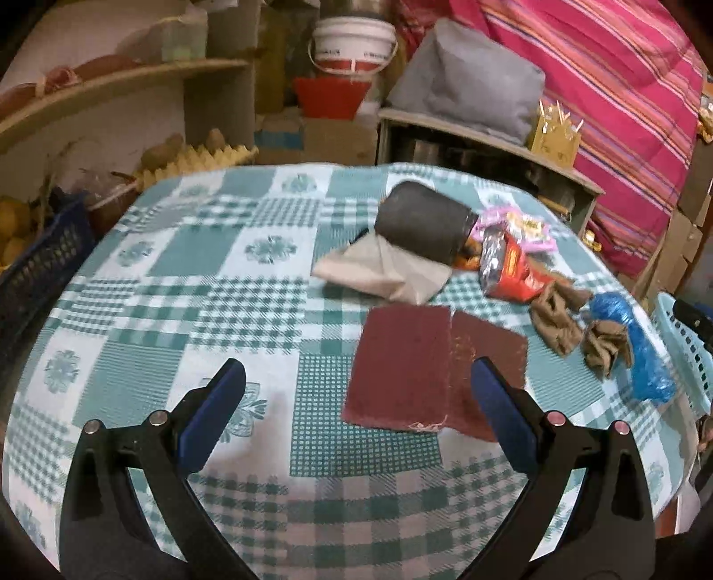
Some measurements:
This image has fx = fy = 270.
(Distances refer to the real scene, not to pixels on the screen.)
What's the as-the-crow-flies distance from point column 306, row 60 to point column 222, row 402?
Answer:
109 centimetres.
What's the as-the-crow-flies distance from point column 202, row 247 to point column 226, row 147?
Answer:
59 centimetres.
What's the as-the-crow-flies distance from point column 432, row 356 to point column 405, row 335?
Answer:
2 centimetres.
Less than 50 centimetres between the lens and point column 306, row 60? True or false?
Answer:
False.
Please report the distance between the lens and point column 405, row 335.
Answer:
16 centimetres.
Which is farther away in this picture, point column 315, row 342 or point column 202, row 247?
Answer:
Point column 202, row 247.
